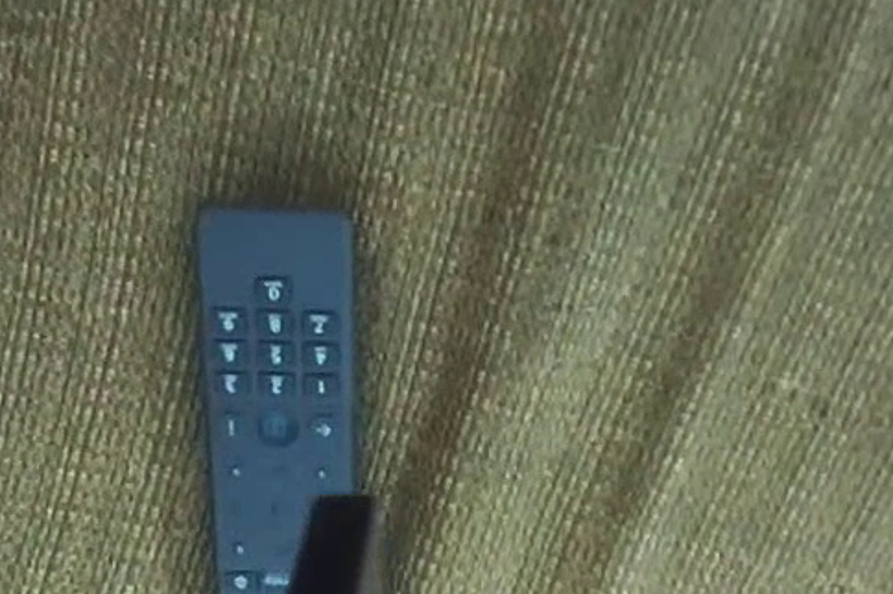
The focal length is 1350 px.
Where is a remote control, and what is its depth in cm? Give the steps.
Location: (279, 277)
Endpoints: (205, 416), (355, 413)
Apparent size = √((355 - 205)² + (416 - 413)²) = 150 px
Physical size ≈ 4.4 cm
Distance from the camera = focal length · physical size / apparent size = 1350 · 4.4 / 150 = 39.6 cm
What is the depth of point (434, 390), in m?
0.415
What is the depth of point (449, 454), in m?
0.415
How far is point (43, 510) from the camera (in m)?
0.426
